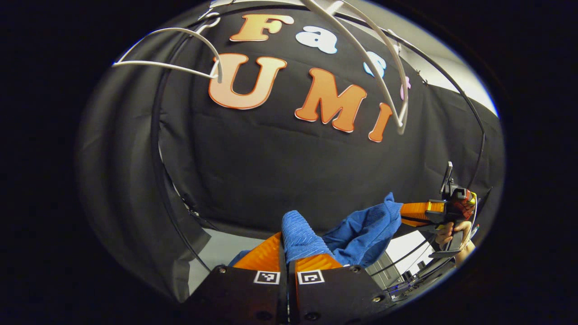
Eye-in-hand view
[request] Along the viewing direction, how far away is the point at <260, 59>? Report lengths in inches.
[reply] 17.3 inches from the camera.
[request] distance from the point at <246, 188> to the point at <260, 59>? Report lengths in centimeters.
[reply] Looks like 76.6 centimeters.
